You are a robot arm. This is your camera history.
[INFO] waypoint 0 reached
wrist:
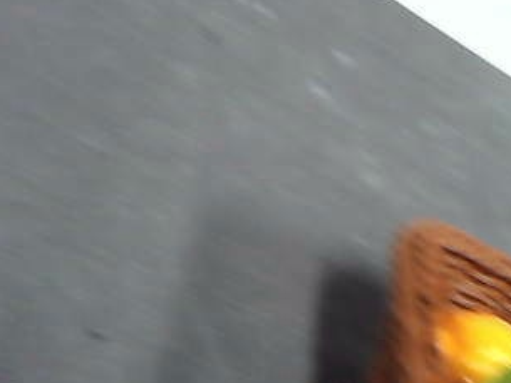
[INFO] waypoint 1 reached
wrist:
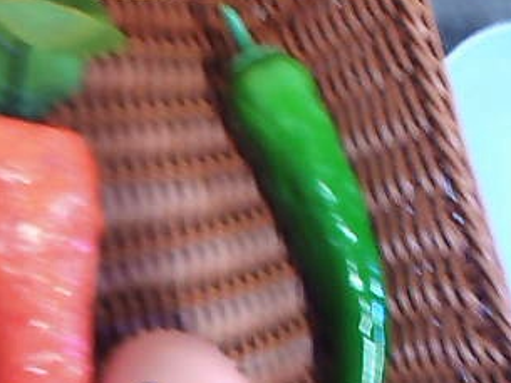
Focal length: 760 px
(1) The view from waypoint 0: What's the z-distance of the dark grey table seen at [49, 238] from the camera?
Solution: Looking through the camera, the dark grey table seen at [49, 238] is about 287 mm away.
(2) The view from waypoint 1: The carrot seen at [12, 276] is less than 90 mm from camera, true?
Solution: No.
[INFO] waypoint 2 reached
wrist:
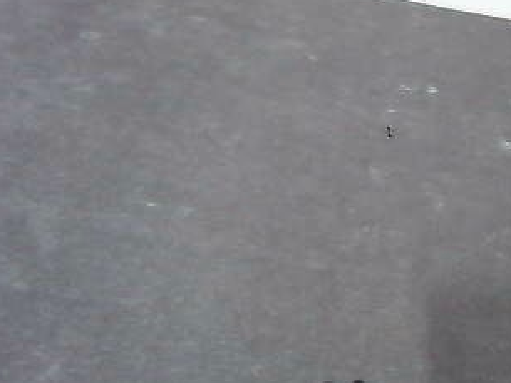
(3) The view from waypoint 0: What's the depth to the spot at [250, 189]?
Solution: The camera depth at the spot at [250, 189] is 377 mm.
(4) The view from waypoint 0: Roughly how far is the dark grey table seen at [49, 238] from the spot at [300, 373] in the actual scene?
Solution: Measured in 3D, the distance from the dark grey table seen at [49, 238] to the spot at [300, 373] is 108 mm.
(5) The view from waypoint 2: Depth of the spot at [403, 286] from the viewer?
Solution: The camera is separated from the spot at [403, 286] by 347 mm.
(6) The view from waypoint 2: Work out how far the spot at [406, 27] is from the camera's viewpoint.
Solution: The spot at [406, 27] is at a depth of 658 mm.
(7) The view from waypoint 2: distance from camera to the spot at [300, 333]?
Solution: Measured from the camera, the spot at [300, 333] is 313 mm away.
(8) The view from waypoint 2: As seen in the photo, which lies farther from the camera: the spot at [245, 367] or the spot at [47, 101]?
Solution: Of the spot at [245, 367] and the spot at [47, 101], the one farther from the camera is the spot at [47, 101].
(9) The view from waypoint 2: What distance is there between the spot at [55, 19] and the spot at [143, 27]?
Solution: The segment joining the spot at [55, 19] and the spot at [143, 27] has a length of 59 mm.
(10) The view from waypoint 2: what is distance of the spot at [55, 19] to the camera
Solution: The camera is separated from the spot at [55, 19] by 571 mm.
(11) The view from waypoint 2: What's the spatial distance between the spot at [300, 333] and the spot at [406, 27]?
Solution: The actual distance between the spot at [300, 333] and the spot at [406, 27] is close to 415 mm.
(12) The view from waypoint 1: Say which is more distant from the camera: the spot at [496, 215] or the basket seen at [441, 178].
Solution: Of the pair the spot at [496, 215] and the basket seen at [441, 178], the one farther out is the spot at [496, 215].
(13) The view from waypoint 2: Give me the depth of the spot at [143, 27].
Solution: The distance between the lens and the spot at [143, 27] is 580 mm.
